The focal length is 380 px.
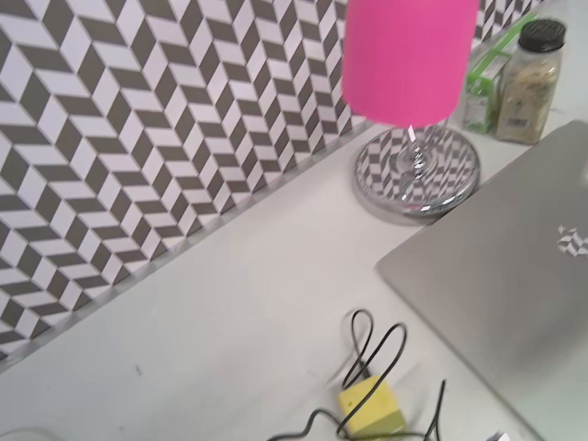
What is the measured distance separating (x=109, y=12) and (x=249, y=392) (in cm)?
32.8

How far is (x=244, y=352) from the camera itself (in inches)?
14.05

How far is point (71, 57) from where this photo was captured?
337 millimetres

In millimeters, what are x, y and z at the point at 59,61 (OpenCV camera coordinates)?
(-196, -124, 333)

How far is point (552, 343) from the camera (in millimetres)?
285

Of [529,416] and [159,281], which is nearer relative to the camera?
[529,416]

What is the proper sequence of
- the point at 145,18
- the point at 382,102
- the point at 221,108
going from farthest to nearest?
the point at 221,108 → the point at 145,18 → the point at 382,102

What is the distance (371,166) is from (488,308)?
0.648 ft

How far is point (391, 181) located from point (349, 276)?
11.7cm

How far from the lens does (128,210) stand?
0.434 m

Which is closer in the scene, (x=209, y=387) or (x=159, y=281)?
(x=209, y=387)

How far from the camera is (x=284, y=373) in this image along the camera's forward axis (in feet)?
1.096

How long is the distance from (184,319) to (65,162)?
18.3cm

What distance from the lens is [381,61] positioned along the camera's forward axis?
242 millimetres

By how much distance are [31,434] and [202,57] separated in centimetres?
37.8

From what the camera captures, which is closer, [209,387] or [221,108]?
[209,387]

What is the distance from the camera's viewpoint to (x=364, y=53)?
245 millimetres

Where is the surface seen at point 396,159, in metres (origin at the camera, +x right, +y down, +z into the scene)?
(0.119, -0.064, 0.438)

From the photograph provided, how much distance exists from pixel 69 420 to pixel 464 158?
1.535ft

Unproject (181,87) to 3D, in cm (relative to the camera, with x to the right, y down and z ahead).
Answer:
(-11.4, -12.7, 40.2)

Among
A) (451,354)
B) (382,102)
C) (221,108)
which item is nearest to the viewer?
(382,102)

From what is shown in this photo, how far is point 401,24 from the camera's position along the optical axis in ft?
0.745

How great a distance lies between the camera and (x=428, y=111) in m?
0.256
